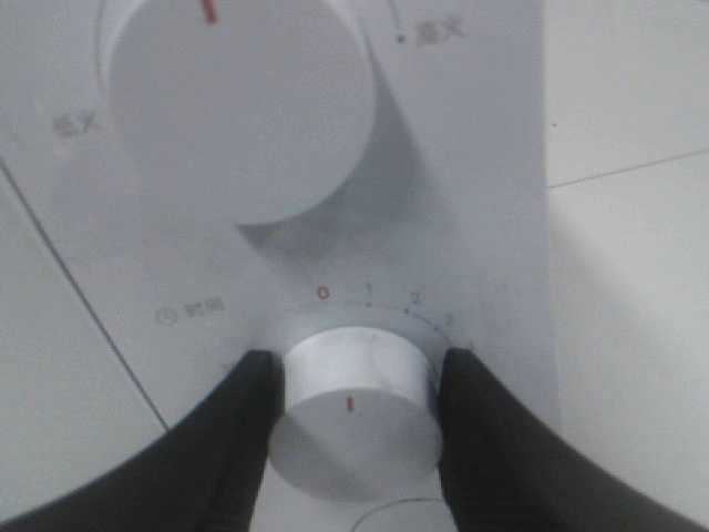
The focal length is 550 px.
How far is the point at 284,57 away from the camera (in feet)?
0.244

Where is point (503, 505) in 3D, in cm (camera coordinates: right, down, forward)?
(2.2, 3.9, 8.4)

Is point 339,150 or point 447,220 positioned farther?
point 447,220

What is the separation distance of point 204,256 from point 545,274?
6.9cm

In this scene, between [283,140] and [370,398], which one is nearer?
[283,140]

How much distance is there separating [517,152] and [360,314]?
0.045 metres

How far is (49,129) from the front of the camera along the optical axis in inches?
3.69

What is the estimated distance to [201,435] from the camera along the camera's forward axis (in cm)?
8.5

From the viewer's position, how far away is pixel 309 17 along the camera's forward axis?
72 mm

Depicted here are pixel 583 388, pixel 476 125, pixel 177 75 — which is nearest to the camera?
pixel 177 75

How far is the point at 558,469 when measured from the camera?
78 millimetres

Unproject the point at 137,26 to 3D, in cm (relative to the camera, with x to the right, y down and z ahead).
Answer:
(-2.8, -2.8, 7.2)

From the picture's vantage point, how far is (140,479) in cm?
7.4

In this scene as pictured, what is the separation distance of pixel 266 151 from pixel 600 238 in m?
0.293

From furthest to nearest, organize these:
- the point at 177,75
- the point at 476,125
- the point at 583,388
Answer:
1. the point at 583,388
2. the point at 476,125
3. the point at 177,75

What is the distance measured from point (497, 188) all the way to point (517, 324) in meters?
0.034

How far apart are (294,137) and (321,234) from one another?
0.030 metres

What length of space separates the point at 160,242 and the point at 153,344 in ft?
0.084

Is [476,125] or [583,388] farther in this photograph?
[583,388]

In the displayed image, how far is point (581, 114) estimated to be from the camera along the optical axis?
47.6 cm

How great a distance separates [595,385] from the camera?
0.242m

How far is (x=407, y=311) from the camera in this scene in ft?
0.385

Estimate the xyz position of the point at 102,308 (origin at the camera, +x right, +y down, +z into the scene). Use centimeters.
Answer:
(-5.1, 1.3, 11.3)
